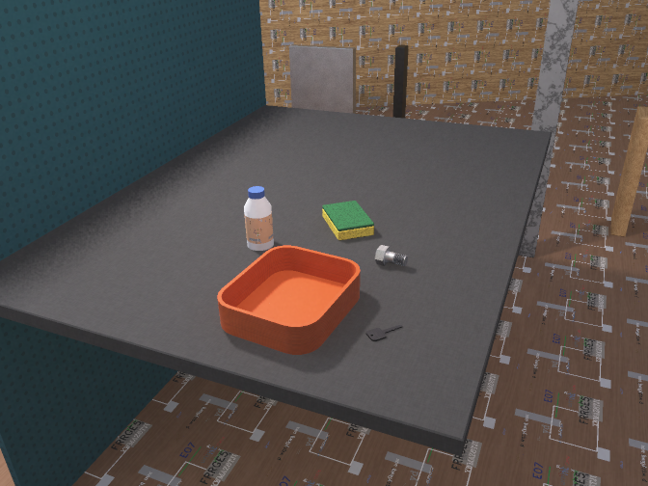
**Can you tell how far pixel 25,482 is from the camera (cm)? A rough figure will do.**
128

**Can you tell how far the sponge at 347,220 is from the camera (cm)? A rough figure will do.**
118

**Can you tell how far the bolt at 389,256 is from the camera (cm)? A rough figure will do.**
107

